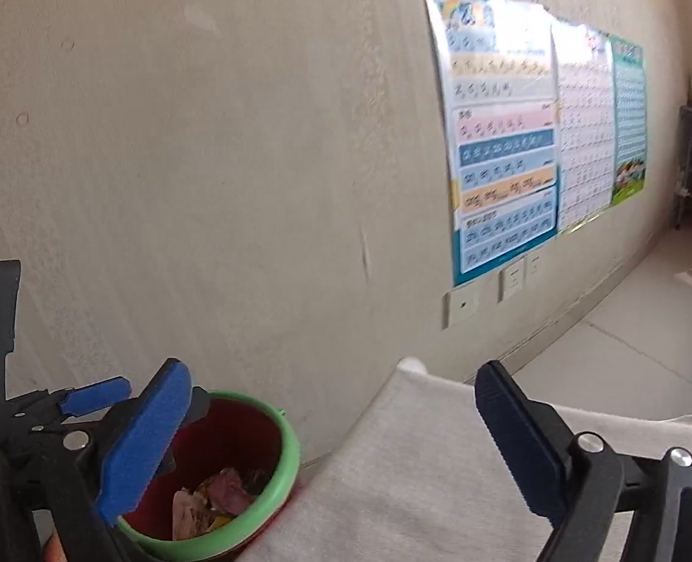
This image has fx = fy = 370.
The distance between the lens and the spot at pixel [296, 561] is 0.270m.
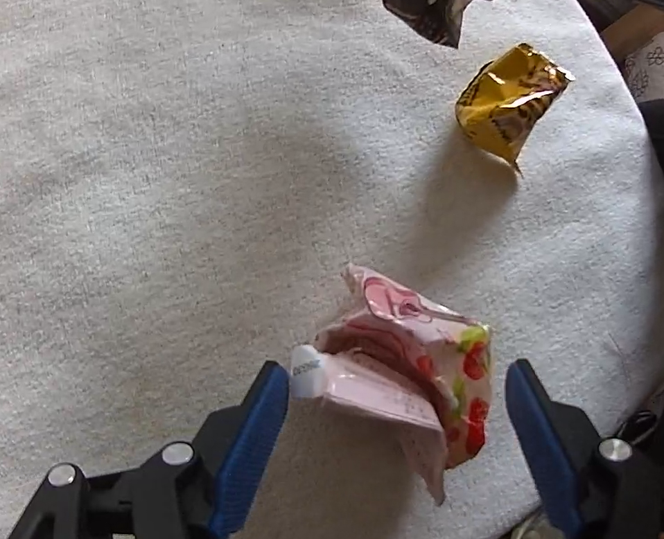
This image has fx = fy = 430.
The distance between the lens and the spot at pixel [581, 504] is 0.060m.
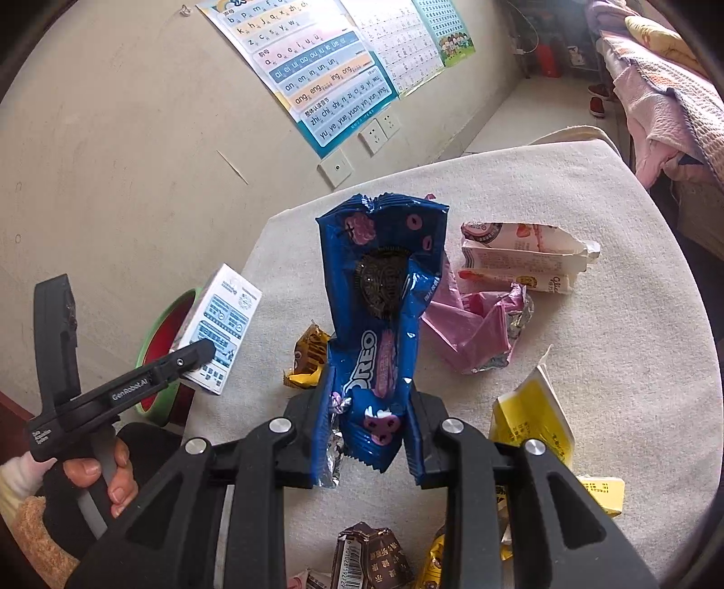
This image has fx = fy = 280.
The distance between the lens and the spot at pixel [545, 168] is 0.226m.
